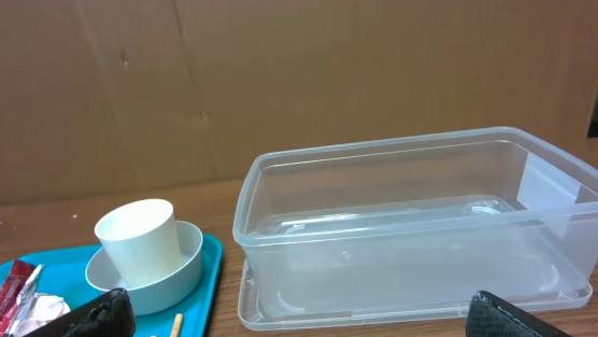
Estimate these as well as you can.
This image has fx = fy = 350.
Do we move right or left to line up with the small white cup?
It's left for the small white cup.
What's the remaining forward stroke to the small white cup?
Roughly 0.217 m ahead of the tips.
Please say distance from gripper finger tip until the teal tray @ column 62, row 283.
0.443 m, roughly.
